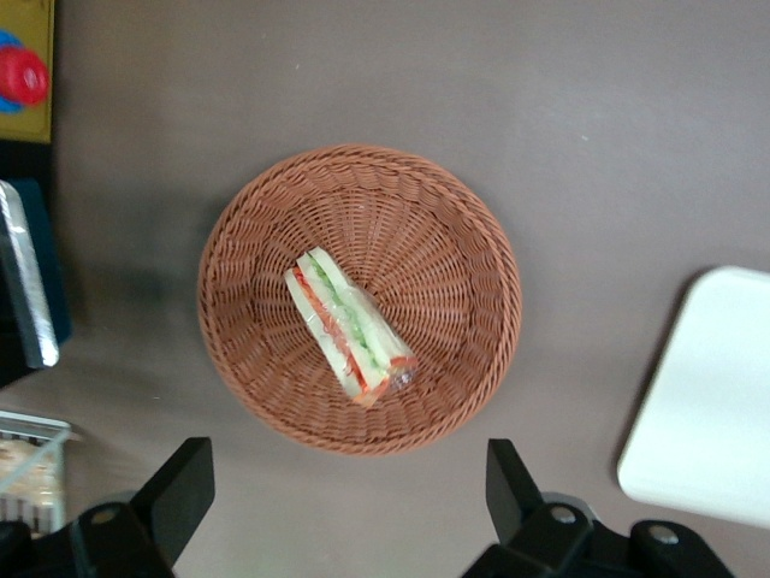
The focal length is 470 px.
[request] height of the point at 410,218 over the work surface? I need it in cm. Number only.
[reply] 1.5
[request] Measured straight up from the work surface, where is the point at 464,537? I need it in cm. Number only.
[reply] 0.0
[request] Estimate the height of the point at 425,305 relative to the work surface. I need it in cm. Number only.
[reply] 1.7
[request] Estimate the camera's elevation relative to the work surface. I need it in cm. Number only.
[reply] 45.1
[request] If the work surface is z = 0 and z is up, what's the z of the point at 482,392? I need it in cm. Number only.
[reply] 5.9
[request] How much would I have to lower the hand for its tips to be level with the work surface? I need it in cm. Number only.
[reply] 31.0
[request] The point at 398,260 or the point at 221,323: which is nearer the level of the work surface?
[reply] point at 398,260
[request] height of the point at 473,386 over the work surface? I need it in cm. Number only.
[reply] 5.1
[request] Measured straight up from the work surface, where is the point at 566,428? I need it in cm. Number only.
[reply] 0.0
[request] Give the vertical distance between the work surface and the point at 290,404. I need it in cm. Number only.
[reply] 3.5
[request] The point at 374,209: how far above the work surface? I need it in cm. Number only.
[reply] 1.5
